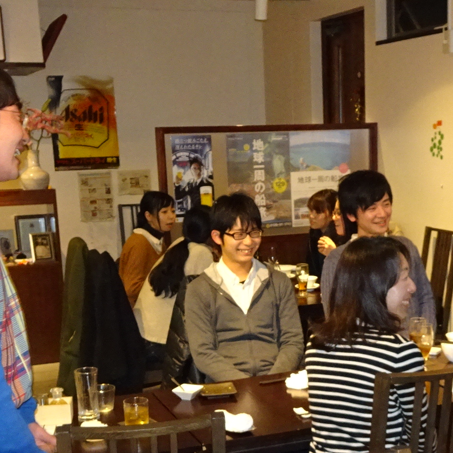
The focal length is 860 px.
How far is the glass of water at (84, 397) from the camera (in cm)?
273.4
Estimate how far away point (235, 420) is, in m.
2.59
